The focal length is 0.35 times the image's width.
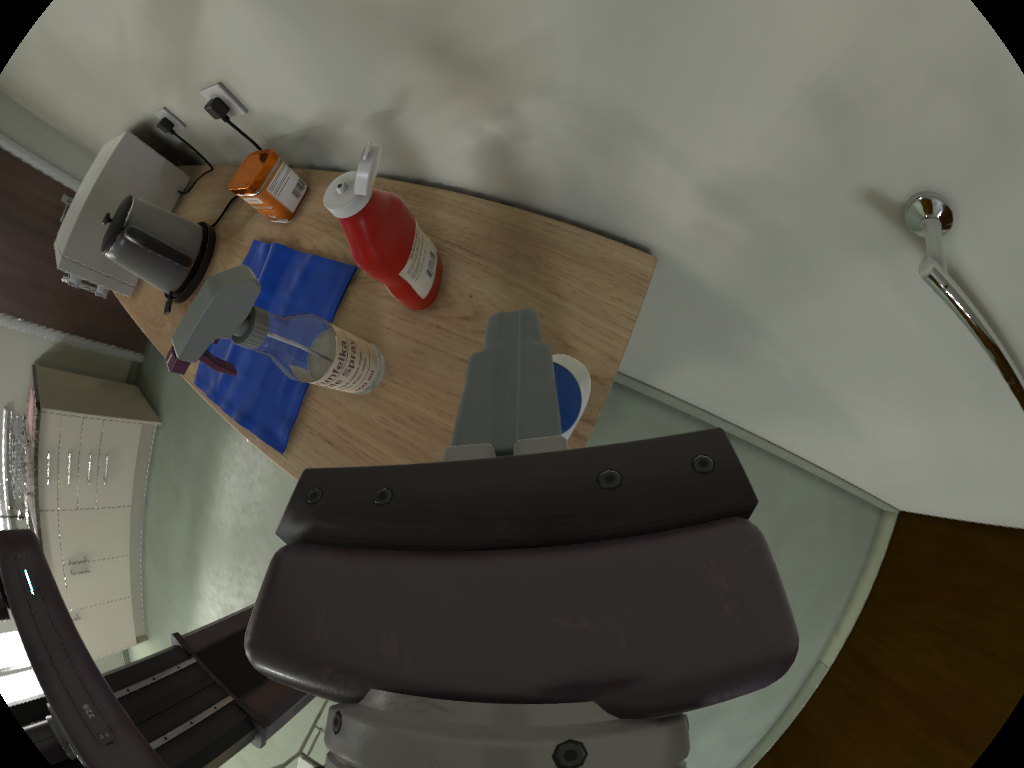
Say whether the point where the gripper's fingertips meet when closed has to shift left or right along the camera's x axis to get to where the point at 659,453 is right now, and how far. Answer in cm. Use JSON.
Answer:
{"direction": "right", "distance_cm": 2.5}

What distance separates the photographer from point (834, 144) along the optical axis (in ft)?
0.458

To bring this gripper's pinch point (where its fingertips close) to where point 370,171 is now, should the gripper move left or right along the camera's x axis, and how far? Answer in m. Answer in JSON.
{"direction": "left", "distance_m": 0.098}

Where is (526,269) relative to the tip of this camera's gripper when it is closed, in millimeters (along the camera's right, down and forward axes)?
(15, -117, 261)

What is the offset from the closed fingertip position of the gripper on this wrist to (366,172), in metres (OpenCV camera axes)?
(-0.101, -0.125, 0.050)

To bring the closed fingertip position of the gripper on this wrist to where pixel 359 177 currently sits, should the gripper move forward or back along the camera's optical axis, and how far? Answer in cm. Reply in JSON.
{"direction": "forward", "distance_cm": 5.1}

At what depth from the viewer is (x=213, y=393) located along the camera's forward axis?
44.8cm

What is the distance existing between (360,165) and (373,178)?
26mm

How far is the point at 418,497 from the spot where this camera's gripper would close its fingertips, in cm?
9.9

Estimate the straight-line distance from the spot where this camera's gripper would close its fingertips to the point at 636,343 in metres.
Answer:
0.686

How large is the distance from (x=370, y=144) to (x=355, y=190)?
0.035 metres

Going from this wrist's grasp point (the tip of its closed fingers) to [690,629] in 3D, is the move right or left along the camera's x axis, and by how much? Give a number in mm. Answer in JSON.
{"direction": "right", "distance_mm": 22}

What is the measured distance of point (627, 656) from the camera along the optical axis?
0.035 meters

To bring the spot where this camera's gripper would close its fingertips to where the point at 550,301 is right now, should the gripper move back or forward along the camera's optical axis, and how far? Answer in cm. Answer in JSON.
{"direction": "forward", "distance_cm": 25.2}

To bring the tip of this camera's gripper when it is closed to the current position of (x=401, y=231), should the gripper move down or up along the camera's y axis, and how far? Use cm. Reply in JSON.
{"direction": "up", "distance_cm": 12.1}

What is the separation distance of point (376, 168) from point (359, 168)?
0.091ft

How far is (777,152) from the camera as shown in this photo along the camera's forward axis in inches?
7.16

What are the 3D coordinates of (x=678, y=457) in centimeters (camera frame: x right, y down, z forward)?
(3.1, 1.4, 6.1)

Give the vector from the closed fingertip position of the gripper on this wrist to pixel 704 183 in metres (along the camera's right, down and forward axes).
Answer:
(0.173, -0.164, 0.108)

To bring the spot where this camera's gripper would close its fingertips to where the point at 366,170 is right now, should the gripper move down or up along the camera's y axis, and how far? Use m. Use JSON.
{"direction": "up", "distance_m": 0.126}
